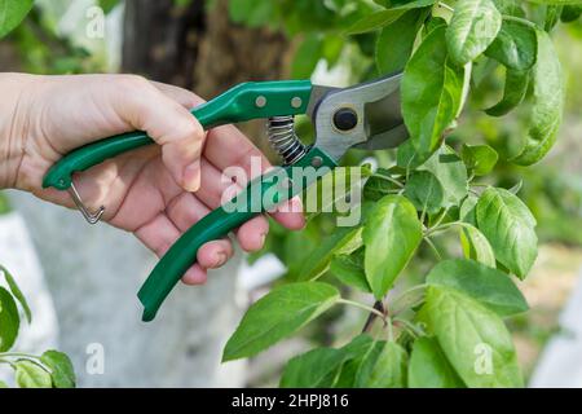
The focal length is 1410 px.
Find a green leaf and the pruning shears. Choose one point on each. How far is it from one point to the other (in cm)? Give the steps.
Green leaf: pixel (543, 104), depth ≈ 65.8 cm
Pruning shears: pixel (242, 105), depth ≈ 74.6 cm
Difference across the image ≈ 14.4 cm
Depth difference = 74.6 − 65.8 = 8.8 cm
Distance = √(difference across the image² + depth difference²) = √(14.4² + 8.8²) = 16.9 cm
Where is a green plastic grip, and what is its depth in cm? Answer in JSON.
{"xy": [206, 114], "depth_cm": 75.2}
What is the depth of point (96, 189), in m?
0.83
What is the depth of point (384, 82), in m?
0.73
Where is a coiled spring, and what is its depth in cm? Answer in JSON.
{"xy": [285, 139], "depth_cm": 76.2}
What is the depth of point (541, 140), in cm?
67.0
